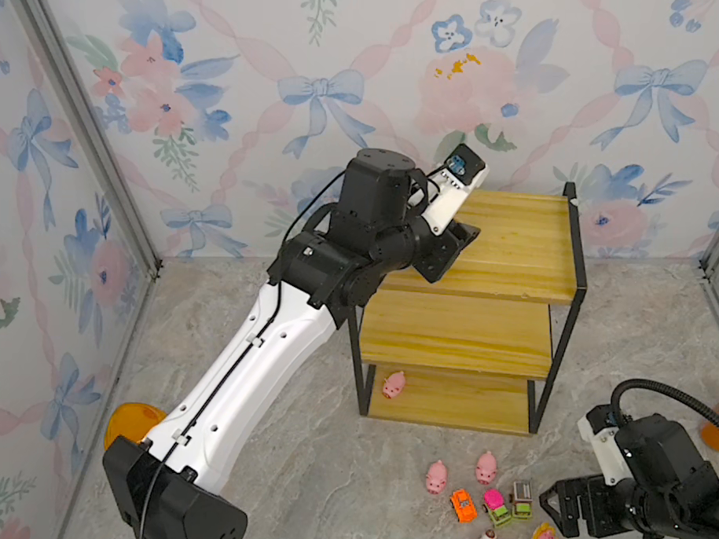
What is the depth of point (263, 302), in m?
0.510
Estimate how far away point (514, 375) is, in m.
0.849
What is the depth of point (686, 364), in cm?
106.9
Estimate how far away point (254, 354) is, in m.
0.486
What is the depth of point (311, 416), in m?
1.004
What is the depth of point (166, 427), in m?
0.467
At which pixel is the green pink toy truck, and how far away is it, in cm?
(493, 500), 87.8 cm
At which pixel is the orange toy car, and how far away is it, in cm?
(464, 510), 87.7 cm
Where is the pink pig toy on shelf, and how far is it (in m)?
(391, 387), 0.997 m
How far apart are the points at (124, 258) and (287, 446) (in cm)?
53.7
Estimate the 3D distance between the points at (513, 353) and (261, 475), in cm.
44.0
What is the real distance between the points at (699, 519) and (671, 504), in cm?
5.1
